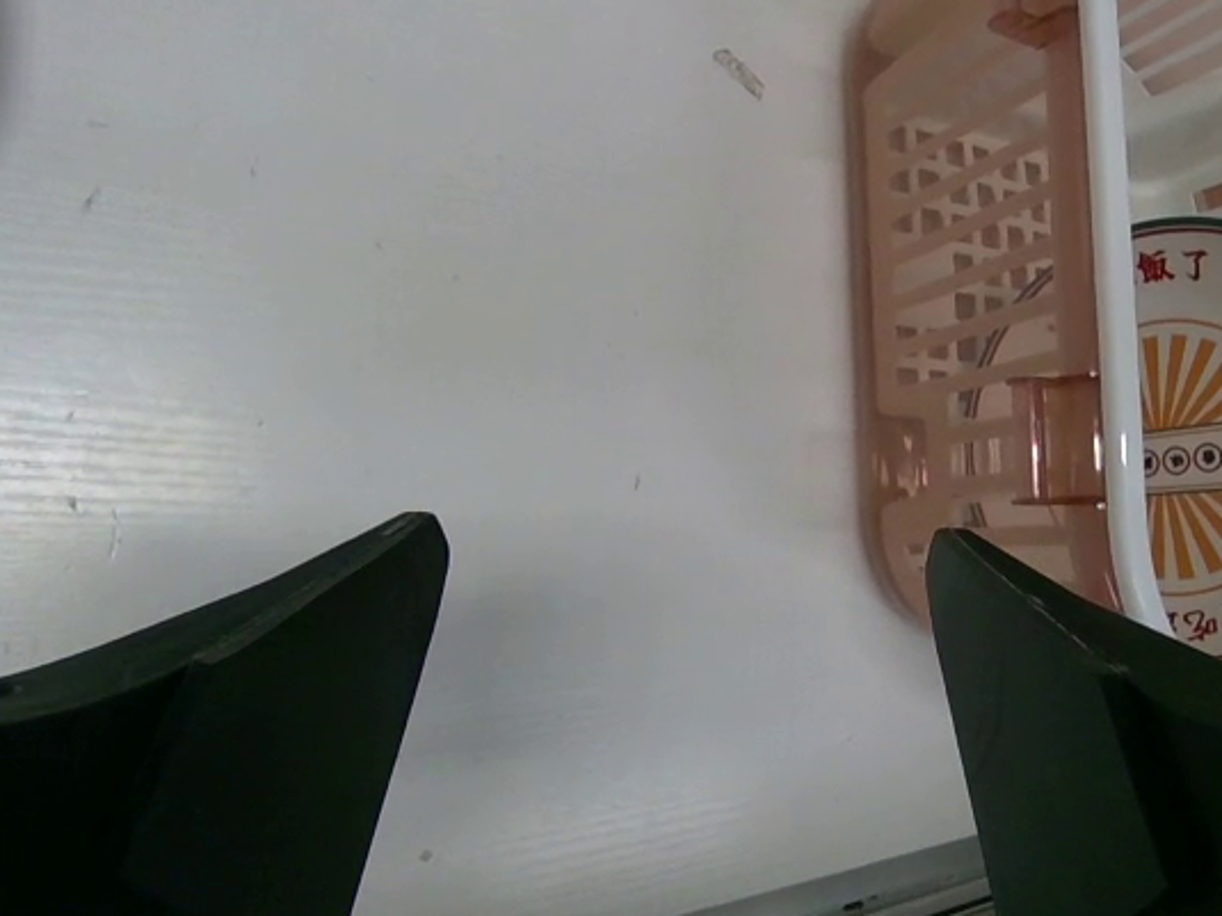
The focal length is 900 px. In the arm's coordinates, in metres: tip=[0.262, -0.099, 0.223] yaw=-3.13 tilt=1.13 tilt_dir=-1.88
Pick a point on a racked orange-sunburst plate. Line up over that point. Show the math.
Racked orange-sunburst plate: at (1220, 464)
Going straight down, the gripper lands at: (382, 552)
Gap right in the image ≈ 0.308 m
Gap up in the image ≈ 0.039 m
Image right, in the arm's axes = (cos(yaw), sin(yaw)) = (cos(-3.13), sin(-3.13)) = (-1.000, -0.012)
Image up, in the arm's axes = (-sin(yaw), cos(yaw)) = (0.012, -1.000)
Move = gap right × image right + gap up × image up = 0.308 × (-1.000, -0.012) + 0.039 × (0.012, -1.000) = (-0.308, -0.043) m
Target = tip + move = (0.262, -0.099) + (-0.308, -0.043) = (-0.046, -0.142) m
Length of the move = √((-0.308)² + (-0.043)²) = 0.311 m
Lined up to begin with (within 0.02 m)? 0.311 ≥ 0.02, so no
